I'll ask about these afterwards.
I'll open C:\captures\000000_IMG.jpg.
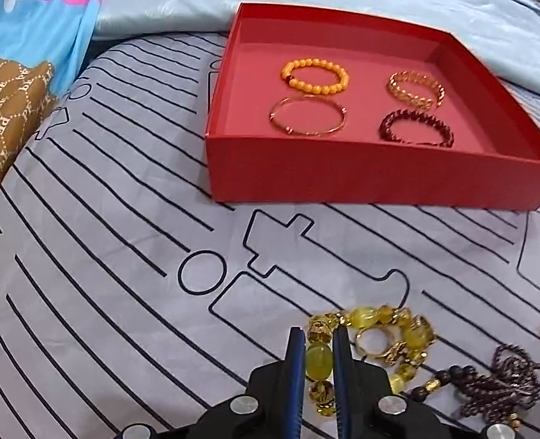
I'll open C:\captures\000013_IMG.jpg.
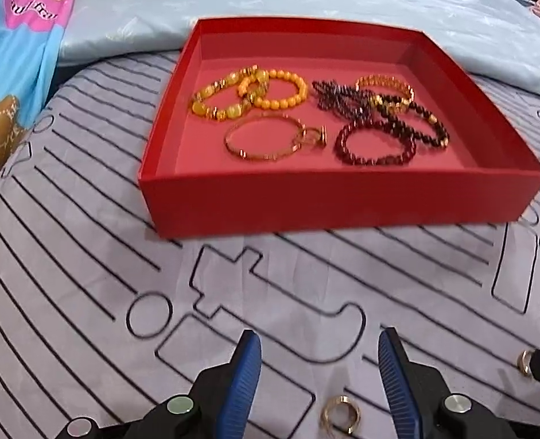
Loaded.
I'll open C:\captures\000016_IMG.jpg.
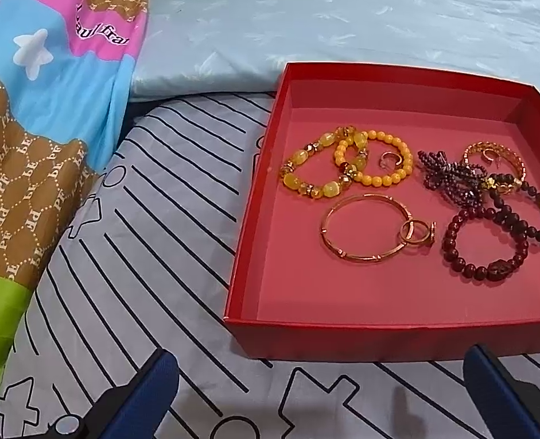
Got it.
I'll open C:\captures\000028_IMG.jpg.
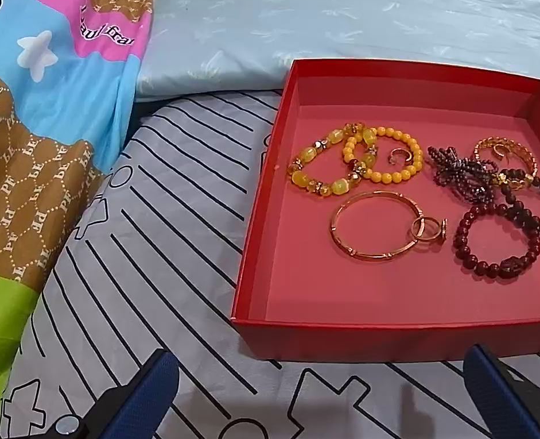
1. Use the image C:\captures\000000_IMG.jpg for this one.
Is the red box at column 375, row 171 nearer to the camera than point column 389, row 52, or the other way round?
The red box at column 375, row 171
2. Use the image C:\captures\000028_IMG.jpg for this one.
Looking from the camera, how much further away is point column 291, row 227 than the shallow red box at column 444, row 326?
10.6 centimeters
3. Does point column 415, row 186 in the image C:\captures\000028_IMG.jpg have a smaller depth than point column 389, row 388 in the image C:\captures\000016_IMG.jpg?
No
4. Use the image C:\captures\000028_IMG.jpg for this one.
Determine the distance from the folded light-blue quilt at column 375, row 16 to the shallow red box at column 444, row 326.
40.6 centimeters
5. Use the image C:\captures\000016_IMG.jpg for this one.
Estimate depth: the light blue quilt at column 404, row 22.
38.4 centimeters
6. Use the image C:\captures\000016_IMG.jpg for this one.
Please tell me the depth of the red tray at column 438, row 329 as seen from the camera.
12.5 centimeters
